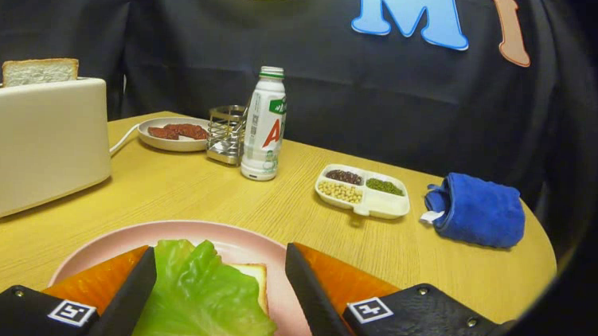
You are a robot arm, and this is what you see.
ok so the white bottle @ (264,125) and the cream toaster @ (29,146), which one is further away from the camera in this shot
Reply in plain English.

It would be the white bottle.

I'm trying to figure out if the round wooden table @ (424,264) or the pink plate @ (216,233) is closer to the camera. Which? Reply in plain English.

I'd say the pink plate.

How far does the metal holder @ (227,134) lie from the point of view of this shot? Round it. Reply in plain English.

It's about 18 in away.

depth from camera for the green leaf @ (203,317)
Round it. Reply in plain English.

It's about 5 in away.

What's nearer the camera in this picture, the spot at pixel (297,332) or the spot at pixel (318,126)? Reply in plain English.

The spot at pixel (297,332) sits closer.

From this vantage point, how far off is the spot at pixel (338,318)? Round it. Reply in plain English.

Approximately 3 in.

